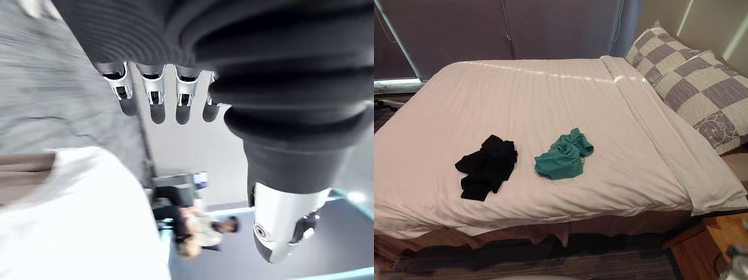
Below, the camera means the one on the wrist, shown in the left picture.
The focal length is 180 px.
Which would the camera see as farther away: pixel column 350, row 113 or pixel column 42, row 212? pixel column 42, row 212
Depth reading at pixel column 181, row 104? 6.8 in
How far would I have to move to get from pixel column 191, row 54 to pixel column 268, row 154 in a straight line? 2.2 in
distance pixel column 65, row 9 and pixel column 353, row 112 4.4 in
